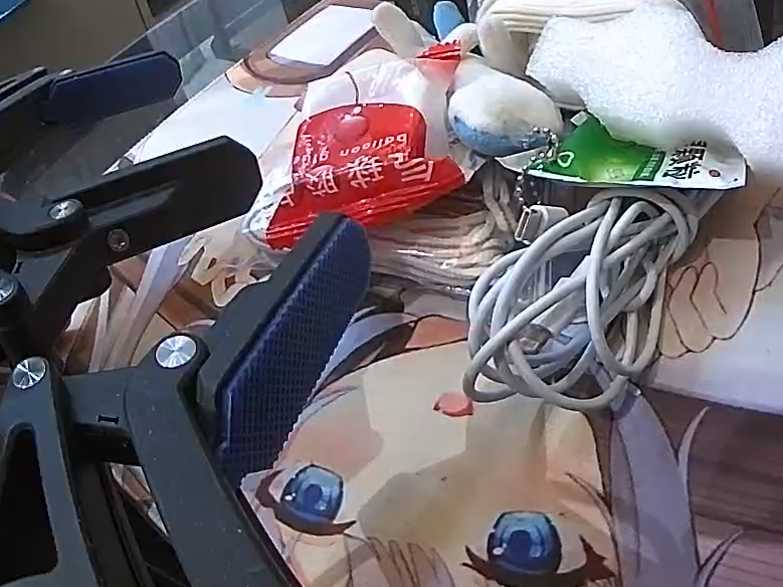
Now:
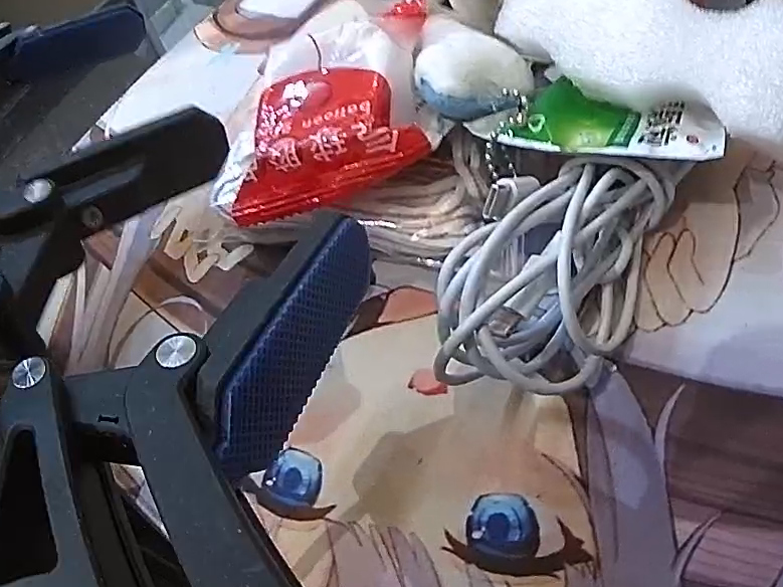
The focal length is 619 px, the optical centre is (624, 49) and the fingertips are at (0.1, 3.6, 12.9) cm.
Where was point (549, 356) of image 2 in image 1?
[574, 379]
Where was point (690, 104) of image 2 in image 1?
[712, 141]
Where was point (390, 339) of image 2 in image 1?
[417, 363]
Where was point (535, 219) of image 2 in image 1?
[563, 245]
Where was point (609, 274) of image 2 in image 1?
[634, 302]
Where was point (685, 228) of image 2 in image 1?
[707, 262]
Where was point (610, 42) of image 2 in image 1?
[637, 83]
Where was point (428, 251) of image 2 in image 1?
[458, 280]
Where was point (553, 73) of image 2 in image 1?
[581, 117]
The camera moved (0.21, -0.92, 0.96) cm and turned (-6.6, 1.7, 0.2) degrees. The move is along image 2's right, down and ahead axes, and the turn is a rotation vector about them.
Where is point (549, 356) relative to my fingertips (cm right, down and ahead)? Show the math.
In image 1: (574, 379)
Lens distortion: too large to triangulate
Depth by eye ~ 14.1 cm
Right of the camera ~ -1.9 cm
Down from the camera ~ 7.7 cm
Offset = (right, down, depth) - fingertips = (-1.9, 7.7, 14.1) - (0.1, 3.6, 12.9) = (-2.0, 4.1, 1.2) cm
Between the fingers? no
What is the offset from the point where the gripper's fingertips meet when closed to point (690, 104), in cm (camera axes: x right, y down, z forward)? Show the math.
In image 1: (712, 141)
Lens distortion: small
Without the rotation = (712, 141) rotated by (6.6, -1.7, -0.2) degrees = (693, 69)
Disparity in y = 69 - 104 = -35 px
Pixels from centre = 69 - 49 = 20 px
Depth = (focal length * move down - pixels from centre * move ahead) / disparity = (619 * (-0.92) - 20 * 0.96) / (-35) = (-569.48 - 19.2) / (-35) = -588.68 / (-35) = 16.8 cm
Right of the camera = (x - centre x) * depth / focal length = (690 - 624) * 16.8 / 619 = 1.8 cm
Down from the camera = (y - centre y) * depth / focal length = (104 - 49) * 16.8 / 619 = 1.5 cm
Offset = (right, down, depth) - fingertips = (1.8, 1.5, 16.8) - (0.1, 3.6, 12.9) = (1.7, -2.1, 3.9) cm
Between the fingers? no
